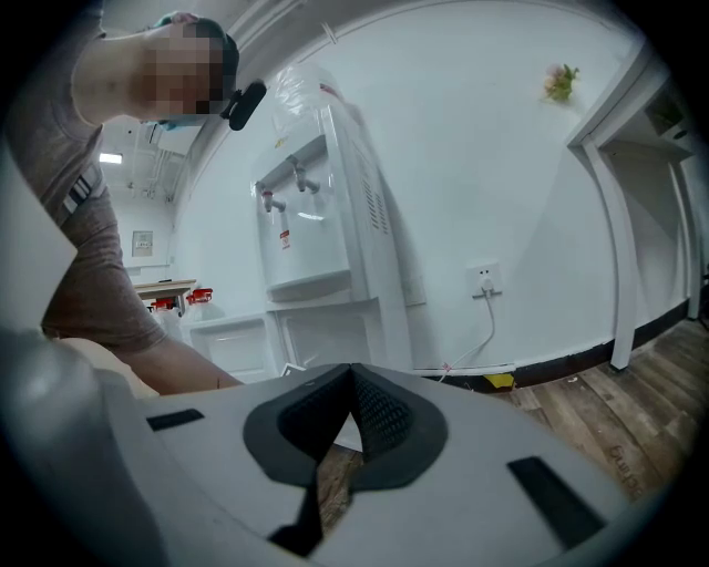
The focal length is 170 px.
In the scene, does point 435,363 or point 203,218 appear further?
point 203,218

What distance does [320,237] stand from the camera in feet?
1.098

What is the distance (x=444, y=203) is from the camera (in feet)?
1.441

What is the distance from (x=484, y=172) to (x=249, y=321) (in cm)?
80.6

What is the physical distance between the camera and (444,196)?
43.7 cm

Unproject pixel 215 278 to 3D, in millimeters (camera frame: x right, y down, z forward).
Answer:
(-1174, -21, 1183)

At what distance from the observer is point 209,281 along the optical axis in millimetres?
1259

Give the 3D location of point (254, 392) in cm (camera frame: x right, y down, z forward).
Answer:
(-4.5, 5.0, 6.0)

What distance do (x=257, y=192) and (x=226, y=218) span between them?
99.7cm

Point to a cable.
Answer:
[492, 317]

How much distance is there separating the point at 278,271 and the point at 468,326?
1.802 ft

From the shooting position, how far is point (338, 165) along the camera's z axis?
0.278 metres

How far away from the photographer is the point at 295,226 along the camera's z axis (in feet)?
1.215

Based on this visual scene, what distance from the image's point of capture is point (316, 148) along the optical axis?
0.310 metres

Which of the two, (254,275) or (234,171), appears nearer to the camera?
(254,275)

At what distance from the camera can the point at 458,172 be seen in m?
0.410

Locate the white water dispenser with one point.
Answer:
(316, 210)

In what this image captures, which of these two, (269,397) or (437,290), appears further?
(437,290)
